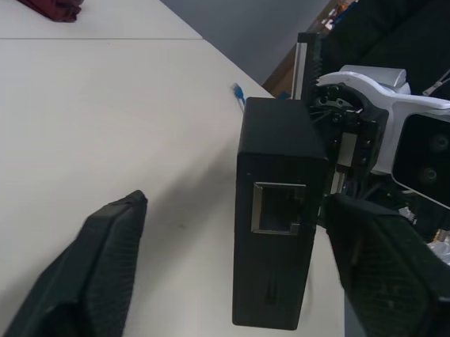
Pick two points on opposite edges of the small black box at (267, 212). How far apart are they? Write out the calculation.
Real size ≈ 2.2 cm
Opposite edges: (235, 210), (317, 217)
Size in the image = √((317 - 235)² + (217 - 210)²) = 82 px
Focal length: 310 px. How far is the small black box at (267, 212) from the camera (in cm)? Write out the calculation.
Depth = focal length × real size / size in the image = 310 × 2.2 / 82 = 8.3 cm
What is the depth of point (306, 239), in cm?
8.6
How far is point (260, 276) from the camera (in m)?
0.096
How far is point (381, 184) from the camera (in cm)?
18.2
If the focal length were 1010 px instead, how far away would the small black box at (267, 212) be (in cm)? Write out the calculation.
Depth = focal length × real size / size in the image = 1010 × 2.2 / 82 = 27.1 cm
